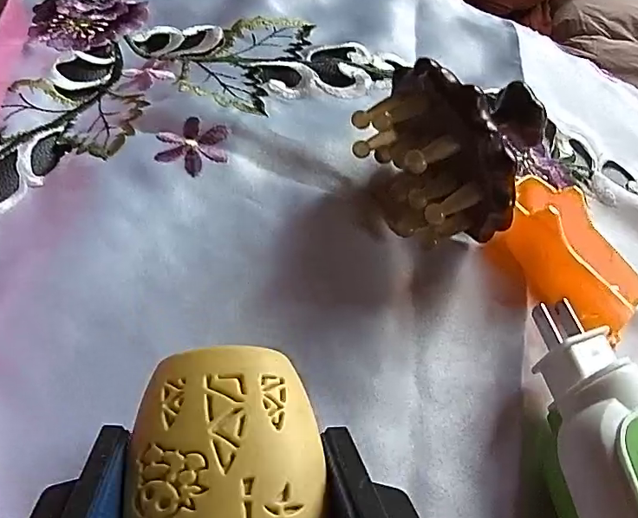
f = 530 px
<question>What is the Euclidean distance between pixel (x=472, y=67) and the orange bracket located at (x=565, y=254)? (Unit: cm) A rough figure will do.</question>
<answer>Straight line: 14 centimetres.</answer>
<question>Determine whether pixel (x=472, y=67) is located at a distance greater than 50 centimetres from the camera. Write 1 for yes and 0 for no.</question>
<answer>0</answer>
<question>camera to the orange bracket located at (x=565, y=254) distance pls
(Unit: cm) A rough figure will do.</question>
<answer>18 centimetres.</answer>
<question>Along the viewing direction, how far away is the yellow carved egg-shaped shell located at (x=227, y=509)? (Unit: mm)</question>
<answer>88 millimetres.</answer>
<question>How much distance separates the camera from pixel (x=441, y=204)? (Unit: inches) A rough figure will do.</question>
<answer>Pixel (x=441, y=204) sits about 6 inches away.</answer>
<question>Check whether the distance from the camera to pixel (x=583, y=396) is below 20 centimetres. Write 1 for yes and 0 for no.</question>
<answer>1</answer>
